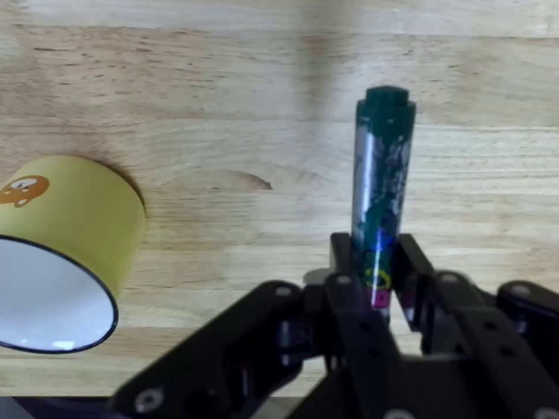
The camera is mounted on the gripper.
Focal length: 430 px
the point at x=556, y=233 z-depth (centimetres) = 30.7
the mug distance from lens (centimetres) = 23.4
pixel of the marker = x=384, y=169
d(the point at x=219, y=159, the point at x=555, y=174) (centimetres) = 22.1
